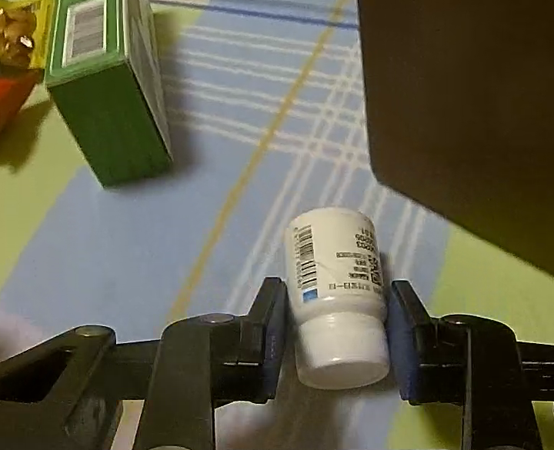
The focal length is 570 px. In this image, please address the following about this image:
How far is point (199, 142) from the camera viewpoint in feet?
0.726

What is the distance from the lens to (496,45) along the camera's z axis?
0.380 ft

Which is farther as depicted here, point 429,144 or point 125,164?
point 125,164

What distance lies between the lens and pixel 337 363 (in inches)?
4.93

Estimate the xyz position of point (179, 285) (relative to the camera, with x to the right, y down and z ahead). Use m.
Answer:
(-0.032, 0.020, 0.188)

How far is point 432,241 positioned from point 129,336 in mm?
102

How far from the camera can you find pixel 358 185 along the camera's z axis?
0.199 metres

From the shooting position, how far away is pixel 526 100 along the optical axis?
12.1cm

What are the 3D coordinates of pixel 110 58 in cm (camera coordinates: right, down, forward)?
(-5.4, -5.2, 17.4)

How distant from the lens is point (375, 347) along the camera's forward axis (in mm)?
127

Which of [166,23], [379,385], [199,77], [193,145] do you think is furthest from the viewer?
[166,23]

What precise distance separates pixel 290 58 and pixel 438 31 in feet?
0.401

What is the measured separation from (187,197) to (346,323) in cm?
9.8

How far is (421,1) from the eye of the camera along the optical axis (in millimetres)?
122

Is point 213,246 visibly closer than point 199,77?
Yes

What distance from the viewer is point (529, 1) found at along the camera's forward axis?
0.101 m

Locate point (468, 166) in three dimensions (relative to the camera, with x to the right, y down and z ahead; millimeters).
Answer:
(54, -16, 156)

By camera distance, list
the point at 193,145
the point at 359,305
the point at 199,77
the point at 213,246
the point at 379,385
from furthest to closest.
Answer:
the point at 199,77 > the point at 193,145 > the point at 213,246 > the point at 379,385 > the point at 359,305

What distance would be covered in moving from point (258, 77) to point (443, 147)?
4.13 inches

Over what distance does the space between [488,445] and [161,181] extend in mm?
171

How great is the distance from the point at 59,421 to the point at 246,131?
0.546 ft

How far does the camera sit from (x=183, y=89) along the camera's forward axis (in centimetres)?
24.0

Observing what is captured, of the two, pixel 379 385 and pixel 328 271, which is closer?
pixel 328 271
